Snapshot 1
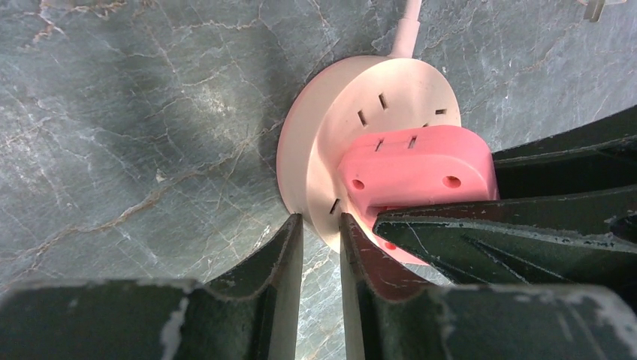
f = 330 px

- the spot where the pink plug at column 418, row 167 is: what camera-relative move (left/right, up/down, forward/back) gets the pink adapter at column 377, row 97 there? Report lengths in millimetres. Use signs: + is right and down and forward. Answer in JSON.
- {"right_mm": 9, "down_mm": 31, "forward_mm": -31}
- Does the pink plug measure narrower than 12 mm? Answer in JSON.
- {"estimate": false}
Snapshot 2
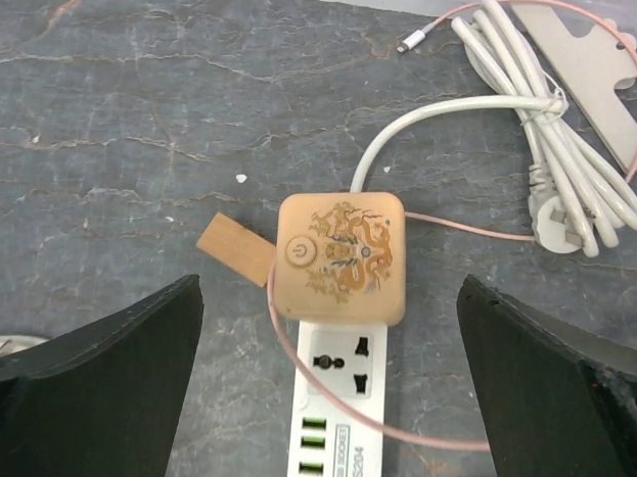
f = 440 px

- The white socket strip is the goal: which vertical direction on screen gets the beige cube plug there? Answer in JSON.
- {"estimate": "down"}
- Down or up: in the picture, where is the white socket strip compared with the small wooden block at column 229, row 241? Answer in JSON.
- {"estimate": "down"}
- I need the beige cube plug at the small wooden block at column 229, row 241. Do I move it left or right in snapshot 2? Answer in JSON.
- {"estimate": "left"}
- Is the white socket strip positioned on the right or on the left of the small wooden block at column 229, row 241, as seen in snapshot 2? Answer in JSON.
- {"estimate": "right"}
